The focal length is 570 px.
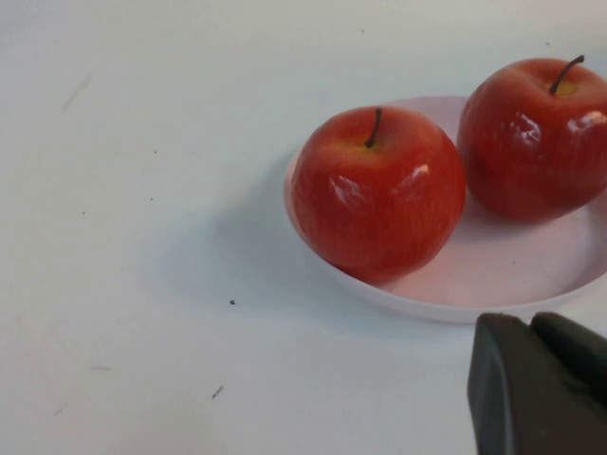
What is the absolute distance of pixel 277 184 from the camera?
357 millimetres

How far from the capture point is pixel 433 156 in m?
0.246

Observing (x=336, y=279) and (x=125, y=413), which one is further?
(x=336, y=279)

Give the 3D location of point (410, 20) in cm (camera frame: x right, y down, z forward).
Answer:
(9.8, -19.7, 51.9)

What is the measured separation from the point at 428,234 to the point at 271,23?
0.362m

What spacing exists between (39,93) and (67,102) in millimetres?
34

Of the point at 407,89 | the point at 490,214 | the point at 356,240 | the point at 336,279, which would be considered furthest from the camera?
the point at 407,89

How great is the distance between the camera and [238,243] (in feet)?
1.052

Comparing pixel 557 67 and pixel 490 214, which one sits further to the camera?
pixel 490 214

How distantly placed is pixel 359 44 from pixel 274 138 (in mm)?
154

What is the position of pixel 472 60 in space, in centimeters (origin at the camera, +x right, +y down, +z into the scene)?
(13.5, -14.2, 45.6)

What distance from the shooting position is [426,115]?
1.261 ft

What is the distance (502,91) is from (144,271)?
201 mm

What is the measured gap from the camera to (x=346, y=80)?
0.447 metres

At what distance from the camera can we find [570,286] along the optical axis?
278 mm

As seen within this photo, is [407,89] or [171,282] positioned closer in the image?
[171,282]

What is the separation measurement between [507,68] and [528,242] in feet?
0.290

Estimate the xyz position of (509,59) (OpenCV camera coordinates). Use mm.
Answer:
(163, -141, 452)

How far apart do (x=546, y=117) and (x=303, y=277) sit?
13.6cm

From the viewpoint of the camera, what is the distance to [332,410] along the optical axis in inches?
9.48

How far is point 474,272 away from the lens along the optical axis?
289mm

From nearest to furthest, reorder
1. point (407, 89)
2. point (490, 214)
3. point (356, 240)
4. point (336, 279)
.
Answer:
1. point (356, 240)
2. point (336, 279)
3. point (490, 214)
4. point (407, 89)

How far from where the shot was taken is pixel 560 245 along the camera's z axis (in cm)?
29.7
